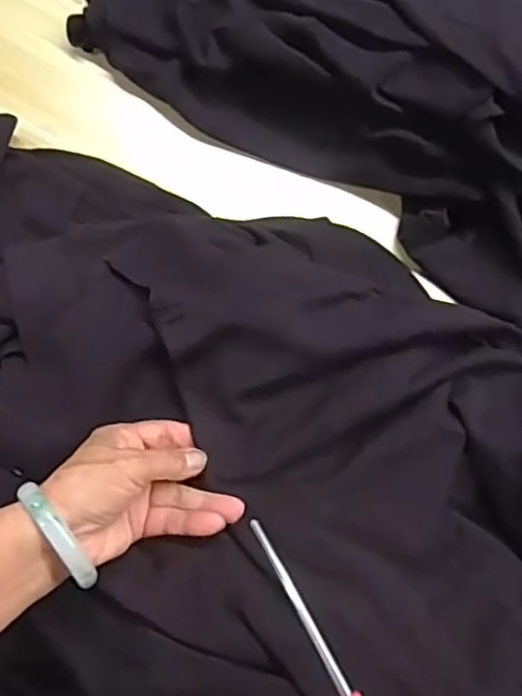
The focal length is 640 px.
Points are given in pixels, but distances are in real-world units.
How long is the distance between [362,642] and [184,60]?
49.3 centimetres

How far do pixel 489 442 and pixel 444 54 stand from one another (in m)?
0.301

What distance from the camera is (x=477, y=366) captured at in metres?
0.508

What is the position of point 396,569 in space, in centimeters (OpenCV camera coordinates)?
(8.9, 14.8, 44.6)

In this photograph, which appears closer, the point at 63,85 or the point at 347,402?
the point at 347,402

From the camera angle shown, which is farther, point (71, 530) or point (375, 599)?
point (375, 599)

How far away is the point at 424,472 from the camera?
46.6cm

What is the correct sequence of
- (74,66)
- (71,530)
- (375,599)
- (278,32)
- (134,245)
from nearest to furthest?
(71,530)
(375,599)
(134,245)
(278,32)
(74,66)

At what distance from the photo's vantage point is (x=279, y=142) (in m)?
0.608

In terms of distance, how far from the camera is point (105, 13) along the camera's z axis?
22.20 inches

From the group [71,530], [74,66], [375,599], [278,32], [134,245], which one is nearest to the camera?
[71,530]

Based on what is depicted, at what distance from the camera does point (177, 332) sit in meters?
0.439

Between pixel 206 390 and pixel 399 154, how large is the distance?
0.929ft

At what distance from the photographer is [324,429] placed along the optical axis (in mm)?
457

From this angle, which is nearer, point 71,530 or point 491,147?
point 71,530

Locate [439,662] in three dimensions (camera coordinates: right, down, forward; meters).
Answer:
(0.114, 0.204, 0.437)

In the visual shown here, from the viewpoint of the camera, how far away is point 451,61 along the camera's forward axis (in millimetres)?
506

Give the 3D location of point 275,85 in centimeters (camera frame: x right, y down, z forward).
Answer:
(1.2, -23.6, 56.7)

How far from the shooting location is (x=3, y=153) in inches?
21.21

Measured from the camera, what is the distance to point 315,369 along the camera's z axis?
1.510 ft

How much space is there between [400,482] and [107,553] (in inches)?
8.13

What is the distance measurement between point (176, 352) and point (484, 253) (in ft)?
1.016

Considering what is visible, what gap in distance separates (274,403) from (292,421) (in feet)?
0.057
